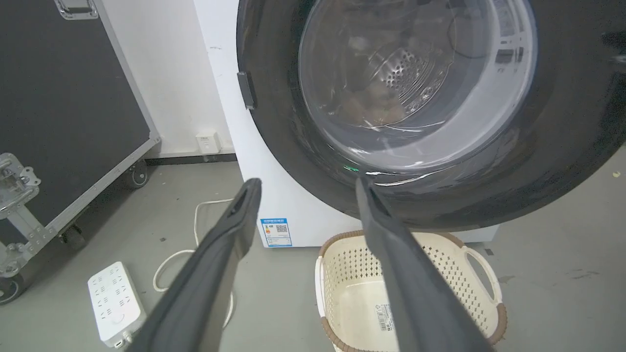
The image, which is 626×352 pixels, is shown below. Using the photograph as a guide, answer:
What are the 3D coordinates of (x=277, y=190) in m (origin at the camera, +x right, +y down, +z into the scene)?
(-0.079, 0.048, 0.555)

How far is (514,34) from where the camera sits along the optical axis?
0.369m

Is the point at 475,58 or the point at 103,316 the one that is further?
the point at 103,316

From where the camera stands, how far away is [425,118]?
47.4 cm

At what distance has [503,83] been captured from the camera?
40.2 cm

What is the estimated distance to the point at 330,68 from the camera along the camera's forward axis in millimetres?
435

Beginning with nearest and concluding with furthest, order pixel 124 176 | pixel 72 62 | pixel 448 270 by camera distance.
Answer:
pixel 448 270 < pixel 72 62 < pixel 124 176

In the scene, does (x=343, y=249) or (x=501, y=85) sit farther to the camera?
(x=343, y=249)

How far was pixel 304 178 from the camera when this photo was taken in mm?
479

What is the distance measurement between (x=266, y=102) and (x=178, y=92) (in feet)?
2.658

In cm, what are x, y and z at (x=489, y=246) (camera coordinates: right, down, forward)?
(48.7, 20.9, 63.7)

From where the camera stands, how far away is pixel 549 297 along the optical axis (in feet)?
1.664

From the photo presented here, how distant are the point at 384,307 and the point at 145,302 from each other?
1.975ft

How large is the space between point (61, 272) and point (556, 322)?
4.388 ft

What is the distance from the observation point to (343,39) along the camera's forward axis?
1.345 ft

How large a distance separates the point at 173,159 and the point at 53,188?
0.561 m

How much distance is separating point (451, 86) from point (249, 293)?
647mm

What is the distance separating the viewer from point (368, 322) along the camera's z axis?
50.7 centimetres

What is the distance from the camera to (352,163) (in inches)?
18.98

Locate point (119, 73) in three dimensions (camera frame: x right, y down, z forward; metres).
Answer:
(-0.763, -0.382, 0.914)

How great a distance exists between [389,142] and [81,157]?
37.43 inches

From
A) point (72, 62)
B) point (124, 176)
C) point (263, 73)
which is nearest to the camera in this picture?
point (263, 73)

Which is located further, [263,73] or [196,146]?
[196,146]
